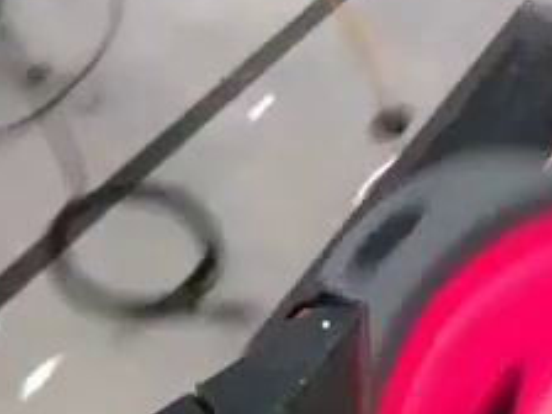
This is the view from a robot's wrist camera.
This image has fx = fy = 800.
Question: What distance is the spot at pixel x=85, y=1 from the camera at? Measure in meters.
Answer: about 2.351 m

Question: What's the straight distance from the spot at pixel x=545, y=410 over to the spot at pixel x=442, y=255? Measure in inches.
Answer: about 2.2 in

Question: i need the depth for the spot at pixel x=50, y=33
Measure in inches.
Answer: about 89.8 in

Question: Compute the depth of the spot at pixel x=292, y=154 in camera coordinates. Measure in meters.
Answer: about 1.761 m

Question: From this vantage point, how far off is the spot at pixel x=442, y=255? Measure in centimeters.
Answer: about 23.9 cm

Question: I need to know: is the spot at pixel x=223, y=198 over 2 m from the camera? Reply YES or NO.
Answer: NO

